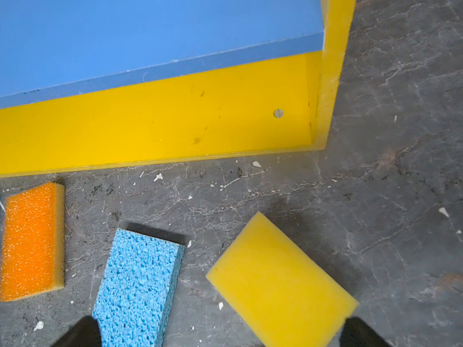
<question>For someone facing the camera, would it be right to tell them the scourer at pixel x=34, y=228 is on their right compared to the light blue sponge at pixel x=135, y=295?
(A) yes
(B) no</question>
<answer>(A)</answer>
<question>From the camera's view, does putting your hand on the right side of the scourer and pushing move the scourer toward the thick yellow sponge at pixel x=290, y=301?
(A) no
(B) yes</question>
<answer>(A)</answer>
<question>To nest the light blue sponge at pixel x=135, y=295 onto the thick yellow sponge at pixel x=290, y=301, which horizontal direction must the light blue sponge at pixel x=135, y=295 move as the camera sees it: left or right?
(A) left
(B) right</question>
<answer>(B)</answer>
<question>If you set aside whichever of the thick yellow sponge at pixel x=290, y=301 and the scourer is farther from the camera, is the thick yellow sponge at pixel x=290, y=301 what remains?
(A) yes
(B) no</question>
<answer>(A)</answer>
<question>If the two objects were slid sideways until they lined up along the camera's line of sight, which would block the other from view, the scourer or the thick yellow sponge at pixel x=290, y=301?
(A) the thick yellow sponge
(B) the scourer</question>
<answer>(A)</answer>
